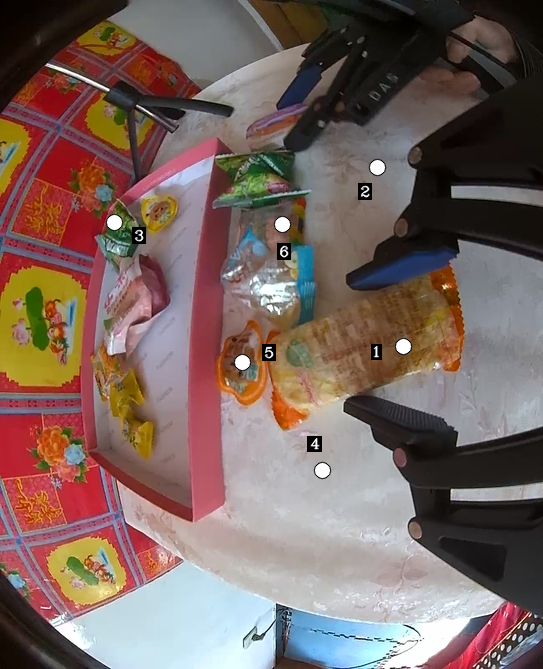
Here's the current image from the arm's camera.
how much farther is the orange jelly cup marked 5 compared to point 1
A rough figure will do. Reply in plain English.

Behind point 1, at a greater camera distance, sits the orange jelly cup marked 5, by 0.04 m.

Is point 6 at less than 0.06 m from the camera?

no

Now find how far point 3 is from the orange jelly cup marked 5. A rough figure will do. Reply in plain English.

The orange jelly cup marked 5 and point 3 are 0.22 m apart.

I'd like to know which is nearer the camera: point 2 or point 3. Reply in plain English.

For point 2 versus point 3, closer to the camera is point 2.

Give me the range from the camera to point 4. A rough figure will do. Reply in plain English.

Point 4 is at a depth of 0.13 m.

